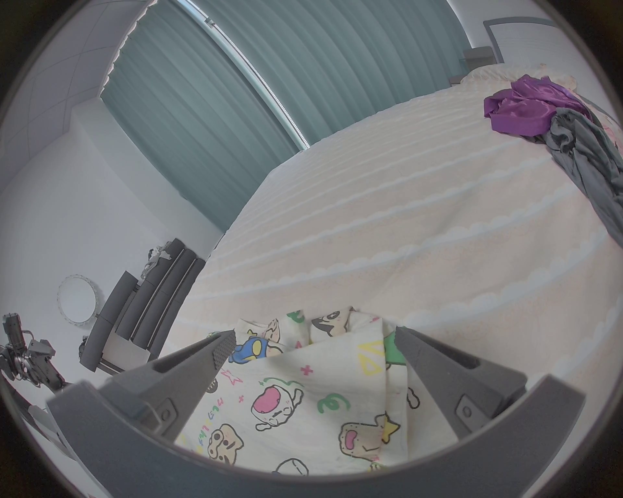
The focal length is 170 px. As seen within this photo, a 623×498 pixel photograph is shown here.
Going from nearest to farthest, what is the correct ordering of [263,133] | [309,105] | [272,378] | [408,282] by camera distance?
[272,378] → [408,282] → [309,105] → [263,133]

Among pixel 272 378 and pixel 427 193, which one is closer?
pixel 272 378

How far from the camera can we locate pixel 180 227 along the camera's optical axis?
165.9 centimetres

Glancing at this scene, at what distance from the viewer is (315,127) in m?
1.20

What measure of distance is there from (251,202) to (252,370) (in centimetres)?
82.7

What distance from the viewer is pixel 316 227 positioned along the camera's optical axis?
29.8 cm

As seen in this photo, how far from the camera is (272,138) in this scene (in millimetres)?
1294

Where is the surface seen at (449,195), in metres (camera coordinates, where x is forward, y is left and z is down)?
(0.177, -0.183, -0.071)

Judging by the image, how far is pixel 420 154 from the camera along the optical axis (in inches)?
10.83

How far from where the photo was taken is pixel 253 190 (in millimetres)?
1728

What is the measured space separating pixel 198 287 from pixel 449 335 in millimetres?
592

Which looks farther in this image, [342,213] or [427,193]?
[342,213]

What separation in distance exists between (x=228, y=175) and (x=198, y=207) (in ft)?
2.25

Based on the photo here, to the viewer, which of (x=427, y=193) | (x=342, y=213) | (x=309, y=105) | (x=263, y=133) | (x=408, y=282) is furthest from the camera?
(x=263, y=133)

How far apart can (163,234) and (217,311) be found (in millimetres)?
2032

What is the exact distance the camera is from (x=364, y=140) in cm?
51.3

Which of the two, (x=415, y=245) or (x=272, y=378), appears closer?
(x=272, y=378)

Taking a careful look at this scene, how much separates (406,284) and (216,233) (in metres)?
2.42

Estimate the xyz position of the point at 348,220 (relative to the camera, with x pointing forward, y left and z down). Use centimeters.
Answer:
(26.1, -6.0, -4.6)

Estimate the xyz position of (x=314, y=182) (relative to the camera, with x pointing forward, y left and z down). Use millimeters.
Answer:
(470, -10, -196)

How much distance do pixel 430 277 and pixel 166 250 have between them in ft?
7.10

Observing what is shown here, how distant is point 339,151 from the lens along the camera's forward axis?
1.886 ft

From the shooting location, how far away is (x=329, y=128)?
1.20 m
